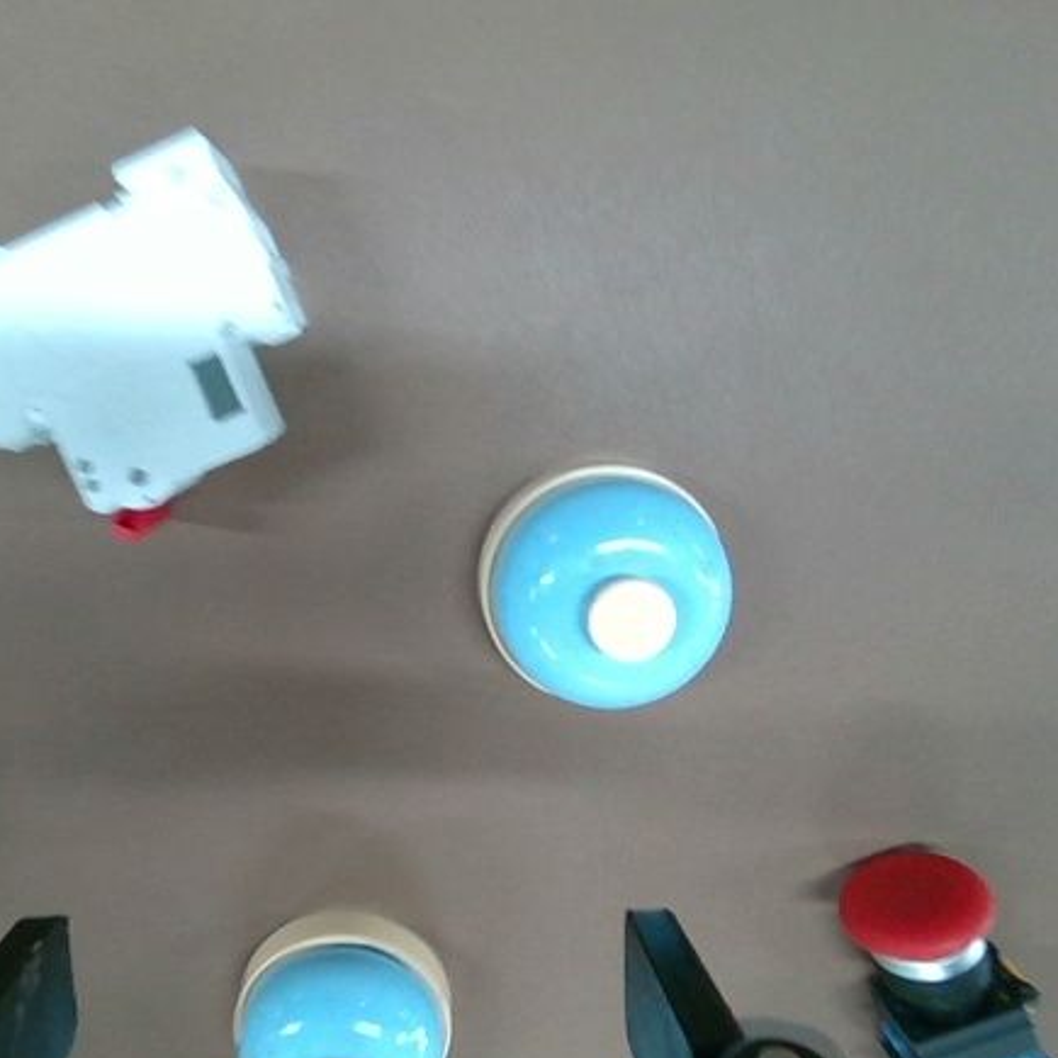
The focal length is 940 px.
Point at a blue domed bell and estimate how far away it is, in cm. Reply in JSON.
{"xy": [341, 1030], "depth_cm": 25.2}
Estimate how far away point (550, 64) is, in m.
0.223
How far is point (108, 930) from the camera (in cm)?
28.1
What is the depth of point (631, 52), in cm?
22.2
